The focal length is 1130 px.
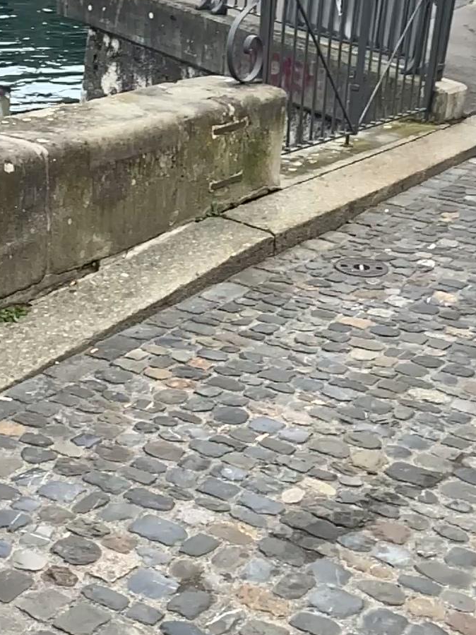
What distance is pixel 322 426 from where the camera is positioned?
130 inches

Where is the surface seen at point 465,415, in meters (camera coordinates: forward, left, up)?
(3.38, -0.69, -0.30)

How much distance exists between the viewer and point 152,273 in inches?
170

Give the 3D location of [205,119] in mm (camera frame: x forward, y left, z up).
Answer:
(4862, 138, 845)

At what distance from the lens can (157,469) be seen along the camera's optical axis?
3.05 m

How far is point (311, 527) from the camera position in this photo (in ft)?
9.15

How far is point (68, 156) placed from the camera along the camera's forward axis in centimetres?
406

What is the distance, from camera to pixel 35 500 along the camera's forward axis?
2867 millimetres

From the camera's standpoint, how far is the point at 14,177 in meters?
3.85

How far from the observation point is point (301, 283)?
442 cm

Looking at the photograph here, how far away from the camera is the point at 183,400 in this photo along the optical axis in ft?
11.3
